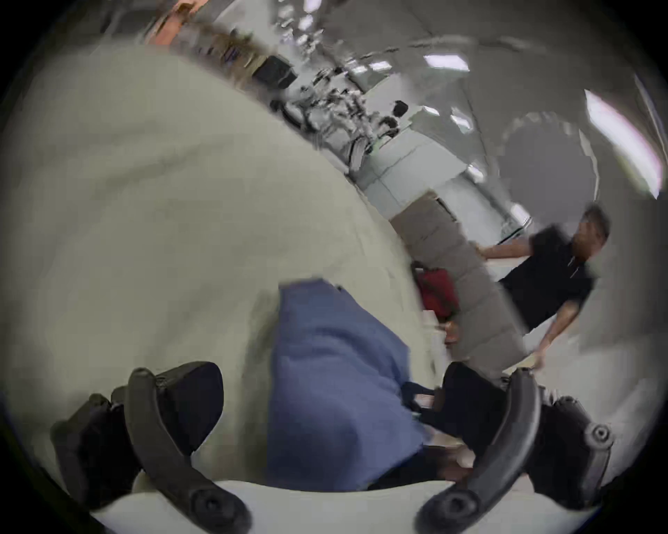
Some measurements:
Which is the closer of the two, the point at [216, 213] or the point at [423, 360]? the point at [216, 213]
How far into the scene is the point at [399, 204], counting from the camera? 2774 millimetres
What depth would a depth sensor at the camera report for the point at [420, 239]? 1076 millimetres
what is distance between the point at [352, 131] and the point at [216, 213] 3868 millimetres
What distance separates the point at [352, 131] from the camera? 3106 millimetres
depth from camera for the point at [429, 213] 1105 millimetres
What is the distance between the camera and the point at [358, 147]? 2242 millimetres
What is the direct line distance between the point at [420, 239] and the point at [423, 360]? 810 millimetres
